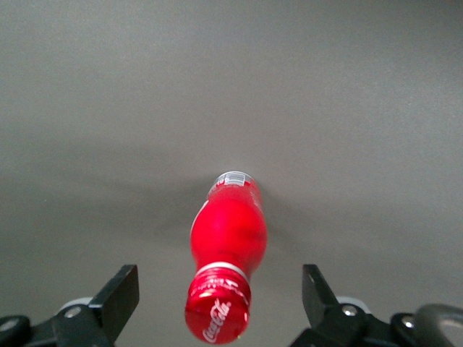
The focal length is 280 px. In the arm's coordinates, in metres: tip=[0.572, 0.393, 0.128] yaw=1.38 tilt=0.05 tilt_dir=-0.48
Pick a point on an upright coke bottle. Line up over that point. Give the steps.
Upright coke bottle: at (228, 231)
Where the gripper would land: (217, 269)
Gap right in the picture ~ 0.007 m
Gap up in the picture ~ 0.023 m
Picture right, in the arm's axes = (cos(yaw), sin(yaw)) = (cos(1.38), sin(1.38)) = (0.190, 0.982)
Picture up, in the arm's axes = (-sin(yaw), cos(yaw)) = (-0.982, 0.190)
Move = gap right * picture right + gap up * picture up = 0.007 * (0.190, 0.982) + 0.023 * (-0.982, 0.190) = (-0.021, 0.011) m
Target = tip + move = (0.572, 0.393) + (-0.021, 0.011) = (0.551, 0.404) m
Distance to move = sqrt((-0.021)**2 + 0.011**2) = 0.024 m
Lined up before moving (within 0.02 m)? 0.024 >= 0.02, so no
